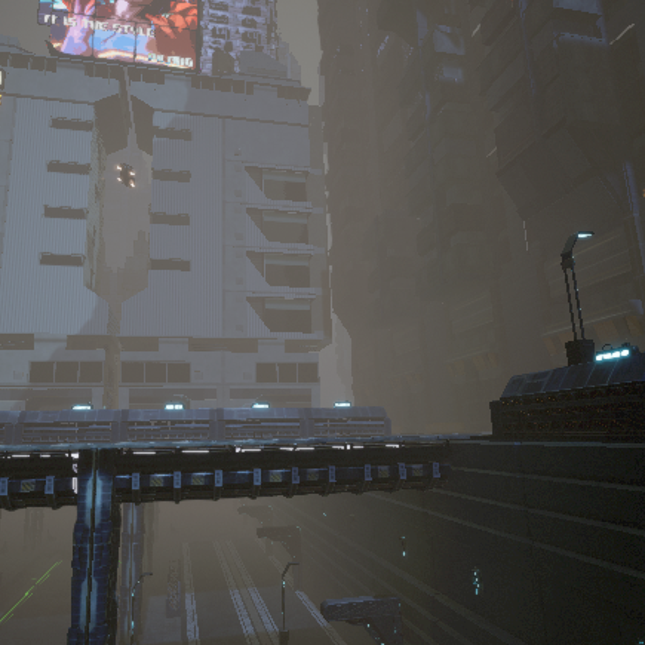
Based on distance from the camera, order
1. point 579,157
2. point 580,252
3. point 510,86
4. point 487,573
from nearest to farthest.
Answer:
point 487,573, point 579,157, point 580,252, point 510,86

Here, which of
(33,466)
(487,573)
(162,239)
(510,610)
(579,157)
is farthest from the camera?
(162,239)

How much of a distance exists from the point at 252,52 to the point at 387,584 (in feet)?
238

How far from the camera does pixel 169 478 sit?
15103 millimetres

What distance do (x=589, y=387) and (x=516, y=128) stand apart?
25961 millimetres

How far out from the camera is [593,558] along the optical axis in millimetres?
12459

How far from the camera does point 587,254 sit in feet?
103

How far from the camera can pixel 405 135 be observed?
55.8 metres

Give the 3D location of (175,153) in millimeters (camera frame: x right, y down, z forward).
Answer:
(-19330, -21882, 60617)

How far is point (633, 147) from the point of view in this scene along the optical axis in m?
29.8

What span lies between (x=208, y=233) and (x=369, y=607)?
48196 millimetres

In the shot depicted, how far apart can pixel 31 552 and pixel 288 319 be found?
131ft

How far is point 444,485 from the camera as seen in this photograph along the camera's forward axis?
18.6m

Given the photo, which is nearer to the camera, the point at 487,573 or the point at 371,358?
the point at 487,573

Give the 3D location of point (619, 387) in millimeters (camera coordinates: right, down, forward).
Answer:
(7164, 1629, 12478)

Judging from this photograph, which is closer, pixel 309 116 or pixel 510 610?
pixel 510 610

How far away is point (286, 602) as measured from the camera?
113 feet

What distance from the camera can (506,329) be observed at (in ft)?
128

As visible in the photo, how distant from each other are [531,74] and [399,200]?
24466mm

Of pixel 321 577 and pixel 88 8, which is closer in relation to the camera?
pixel 321 577

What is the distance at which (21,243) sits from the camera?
52.4 m

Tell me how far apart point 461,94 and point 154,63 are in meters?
41.9

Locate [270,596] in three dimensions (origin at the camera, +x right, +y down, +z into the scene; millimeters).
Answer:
(-4172, 21304, 35809)
